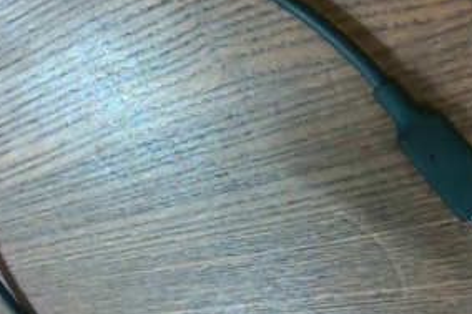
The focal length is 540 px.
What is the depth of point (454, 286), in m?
0.13
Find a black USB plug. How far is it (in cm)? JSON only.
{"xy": [447, 163], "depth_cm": 11.9}
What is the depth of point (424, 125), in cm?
12.0
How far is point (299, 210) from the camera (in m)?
0.14
